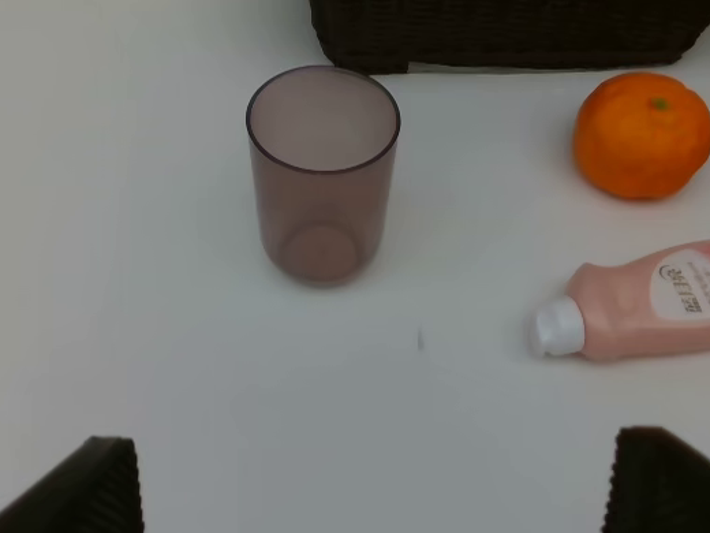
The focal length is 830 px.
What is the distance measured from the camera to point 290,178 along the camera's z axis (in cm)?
36.3

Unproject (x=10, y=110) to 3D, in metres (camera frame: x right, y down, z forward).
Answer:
(-0.212, -0.096, 0.510)

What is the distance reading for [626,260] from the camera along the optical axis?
0.461 meters

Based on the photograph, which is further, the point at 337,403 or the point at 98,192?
the point at 98,192

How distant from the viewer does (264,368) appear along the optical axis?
0.415m

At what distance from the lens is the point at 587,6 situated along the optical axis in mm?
494

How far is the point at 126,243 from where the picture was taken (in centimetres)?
45.6

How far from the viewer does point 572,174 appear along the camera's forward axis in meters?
0.495

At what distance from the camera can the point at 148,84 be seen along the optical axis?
527 millimetres

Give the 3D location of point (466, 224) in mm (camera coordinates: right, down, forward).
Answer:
(63, -24, 471)

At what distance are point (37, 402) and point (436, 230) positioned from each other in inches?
8.91

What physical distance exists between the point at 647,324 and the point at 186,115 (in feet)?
0.965

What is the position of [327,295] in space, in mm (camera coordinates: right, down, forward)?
(-15, 16, 441)

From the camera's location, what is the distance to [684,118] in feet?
1.500

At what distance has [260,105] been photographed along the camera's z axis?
38.4cm

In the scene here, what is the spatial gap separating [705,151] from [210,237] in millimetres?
277

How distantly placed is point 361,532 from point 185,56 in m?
0.328

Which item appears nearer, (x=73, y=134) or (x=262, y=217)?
(x=262, y=217)

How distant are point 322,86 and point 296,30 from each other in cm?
17.5

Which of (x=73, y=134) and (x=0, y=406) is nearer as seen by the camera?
(x=0, y=406)

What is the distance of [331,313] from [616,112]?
7.61 inches
